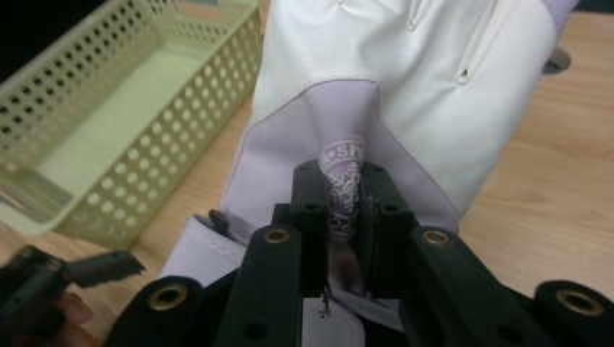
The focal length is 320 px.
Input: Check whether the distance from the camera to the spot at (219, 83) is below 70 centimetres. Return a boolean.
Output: True
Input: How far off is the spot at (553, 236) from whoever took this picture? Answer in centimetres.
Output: 23.2
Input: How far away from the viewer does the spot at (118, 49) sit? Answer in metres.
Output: 0.412
